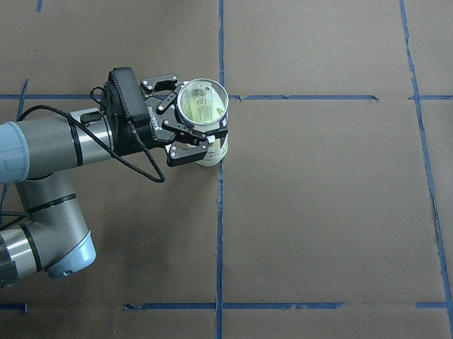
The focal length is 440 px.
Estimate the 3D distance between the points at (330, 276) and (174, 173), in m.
0.340
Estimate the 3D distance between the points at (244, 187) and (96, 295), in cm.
32.1
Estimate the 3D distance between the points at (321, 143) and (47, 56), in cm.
59.7
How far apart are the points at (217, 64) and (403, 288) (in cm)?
55.9
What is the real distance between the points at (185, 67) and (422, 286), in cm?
61.4
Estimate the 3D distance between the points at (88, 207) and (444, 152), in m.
0.686
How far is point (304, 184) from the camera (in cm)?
83.4
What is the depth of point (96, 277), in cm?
76.8
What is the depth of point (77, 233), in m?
0.656
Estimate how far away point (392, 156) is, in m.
0.858
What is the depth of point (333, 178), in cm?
83.8
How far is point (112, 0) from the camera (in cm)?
97.9
